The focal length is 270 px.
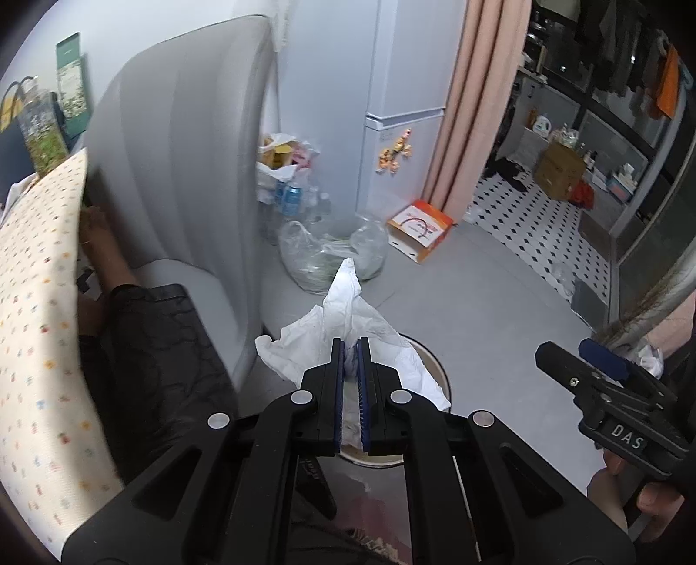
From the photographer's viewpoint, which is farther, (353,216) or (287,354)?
(353,216)

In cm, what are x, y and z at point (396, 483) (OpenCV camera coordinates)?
(14.6, 61.6, 61.9)

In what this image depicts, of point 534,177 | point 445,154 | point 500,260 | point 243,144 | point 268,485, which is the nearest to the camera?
point 268,485

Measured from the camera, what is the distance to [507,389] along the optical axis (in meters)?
0.80

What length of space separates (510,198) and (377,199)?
124.4 cm

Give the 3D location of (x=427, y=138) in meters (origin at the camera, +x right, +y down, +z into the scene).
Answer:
(0.321, -0.560, 0.936)

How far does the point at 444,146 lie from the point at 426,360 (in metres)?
0.95

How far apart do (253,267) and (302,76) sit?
82.1cm

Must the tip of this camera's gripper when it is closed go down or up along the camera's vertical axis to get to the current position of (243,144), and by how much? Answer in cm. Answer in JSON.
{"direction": "up", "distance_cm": 16.8}

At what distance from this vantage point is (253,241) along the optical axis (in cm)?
31.0

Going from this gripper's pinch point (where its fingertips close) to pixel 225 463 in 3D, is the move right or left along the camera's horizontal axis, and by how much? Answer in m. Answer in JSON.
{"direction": "left", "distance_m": 0.031}

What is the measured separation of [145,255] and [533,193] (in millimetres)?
2392

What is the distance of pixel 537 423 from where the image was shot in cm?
70.8

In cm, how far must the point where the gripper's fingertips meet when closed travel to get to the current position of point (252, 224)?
22.0

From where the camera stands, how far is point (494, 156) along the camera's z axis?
5.558 feet

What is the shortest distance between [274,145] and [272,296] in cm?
58.7

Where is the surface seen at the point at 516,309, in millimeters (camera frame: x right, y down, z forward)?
(757, 141, 1020)

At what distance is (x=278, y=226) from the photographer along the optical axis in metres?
0.98

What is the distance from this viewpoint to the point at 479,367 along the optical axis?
858 mm

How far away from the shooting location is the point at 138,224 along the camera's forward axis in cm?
42.9

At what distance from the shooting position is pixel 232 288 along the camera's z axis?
0.38m

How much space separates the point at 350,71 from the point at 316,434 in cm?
86.1

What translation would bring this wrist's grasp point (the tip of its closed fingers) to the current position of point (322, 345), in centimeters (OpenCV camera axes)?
(-1.3, 0.0, 0.4)

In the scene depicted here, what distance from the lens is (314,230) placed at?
3.050ft

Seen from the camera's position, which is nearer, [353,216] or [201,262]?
[201,262]

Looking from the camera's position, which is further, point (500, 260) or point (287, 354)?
point (500, 260)

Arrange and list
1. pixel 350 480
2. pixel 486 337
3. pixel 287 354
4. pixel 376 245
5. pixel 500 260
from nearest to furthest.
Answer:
pixel 287 354
pixel 350 480
pixel 376 245
pixel 486 337
pixel 500 260
